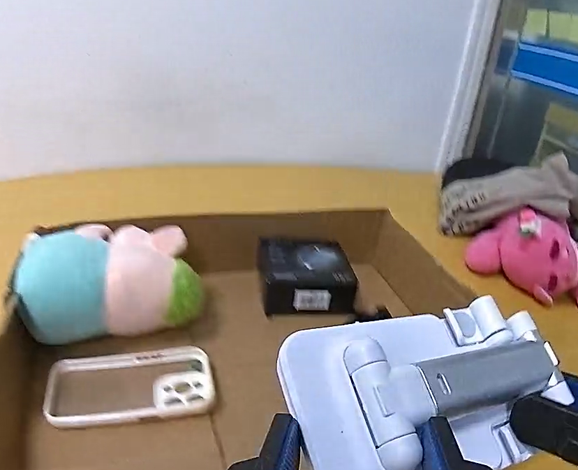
Q1. Which one's nearer, the spot at pixel (450, 45) or the spot at pixel (465, 387)?
A1. The spot at pixel (465, 387).

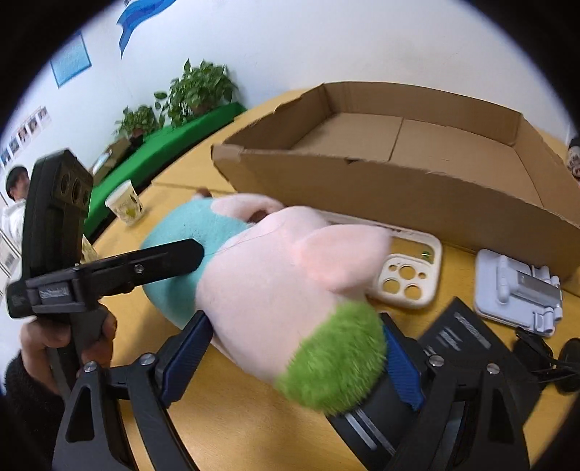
Q2. Which one's nearer, the spot at pixel (164, 371) or the spot at pixel (148, 86)?
A2. The spot at pixel (164, 371).

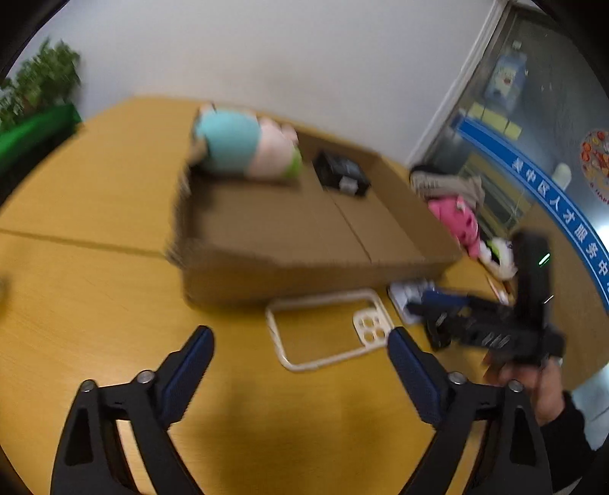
Q3. Which one's nearer, the spot at pixel (427, 169) or the spot at pixel (105, 279)?
A3. The spot at pixel (105, 279).

